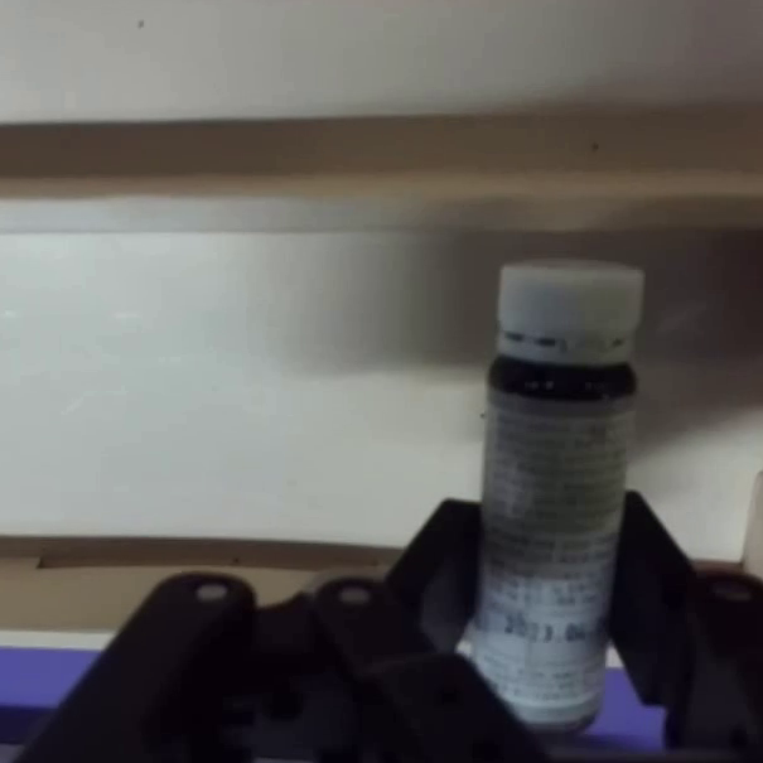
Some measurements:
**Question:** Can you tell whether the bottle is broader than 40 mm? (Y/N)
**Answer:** N

